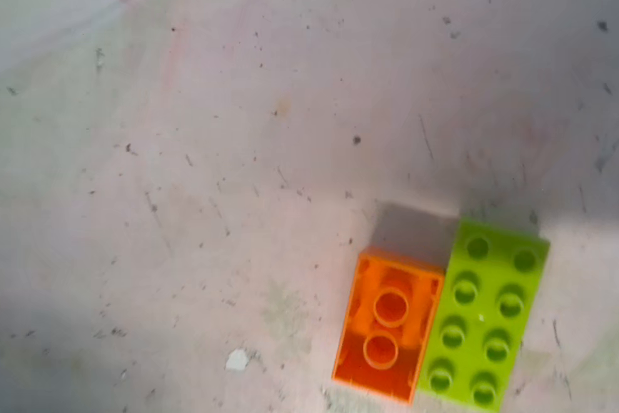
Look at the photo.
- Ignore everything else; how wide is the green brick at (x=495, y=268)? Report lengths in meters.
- 0.032 meters
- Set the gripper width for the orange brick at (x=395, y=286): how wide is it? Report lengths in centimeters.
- 3.2 centimeters
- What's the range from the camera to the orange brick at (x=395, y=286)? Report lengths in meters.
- 0.157 meters
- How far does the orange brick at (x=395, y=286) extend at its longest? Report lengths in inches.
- 2.0 inches
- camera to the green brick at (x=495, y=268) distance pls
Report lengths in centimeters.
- 15.2 centimeters
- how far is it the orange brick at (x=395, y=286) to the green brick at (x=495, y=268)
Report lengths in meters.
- 0.036 meters
